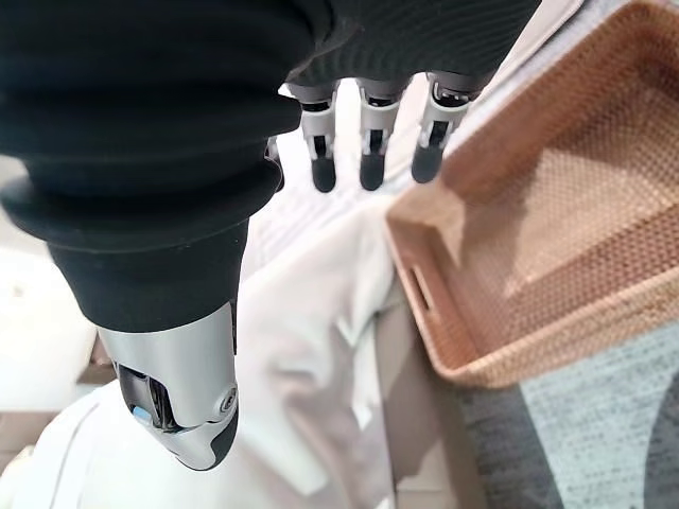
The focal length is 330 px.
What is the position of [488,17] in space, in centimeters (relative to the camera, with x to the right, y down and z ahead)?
(4.5, -6.9, 9.1)

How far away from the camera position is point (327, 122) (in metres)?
0.155

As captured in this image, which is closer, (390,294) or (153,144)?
(153,144)

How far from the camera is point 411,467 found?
13.50 inches

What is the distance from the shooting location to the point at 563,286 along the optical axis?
14.38 inches

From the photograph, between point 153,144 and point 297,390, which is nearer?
point 153,144

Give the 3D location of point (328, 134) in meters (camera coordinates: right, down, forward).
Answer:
(0.002, -0.066, 0.161)

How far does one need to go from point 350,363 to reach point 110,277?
374 millimetres

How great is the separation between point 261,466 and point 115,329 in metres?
0.310

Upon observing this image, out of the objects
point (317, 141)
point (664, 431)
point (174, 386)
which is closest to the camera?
point (174, 386)

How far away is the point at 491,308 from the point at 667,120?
0.858 feet

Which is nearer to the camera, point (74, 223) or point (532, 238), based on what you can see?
point (74, 223)

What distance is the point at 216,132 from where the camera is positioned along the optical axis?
0.066 m

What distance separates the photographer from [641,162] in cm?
34.9

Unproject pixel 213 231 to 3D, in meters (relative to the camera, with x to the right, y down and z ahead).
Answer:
(-0.025, -0.009, 0.076)

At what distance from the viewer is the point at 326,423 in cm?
37.6

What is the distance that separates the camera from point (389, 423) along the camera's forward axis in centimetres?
37.9

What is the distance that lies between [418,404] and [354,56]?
35.7cm

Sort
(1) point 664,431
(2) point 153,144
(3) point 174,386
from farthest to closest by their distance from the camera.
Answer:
1. (1) point 664,431
2. (3) point 174,386
3. (2) point 153,144

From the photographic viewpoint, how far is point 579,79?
367mm

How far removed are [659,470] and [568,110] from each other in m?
0.394

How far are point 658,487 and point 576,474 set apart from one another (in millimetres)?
71

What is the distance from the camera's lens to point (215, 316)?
0.319ft
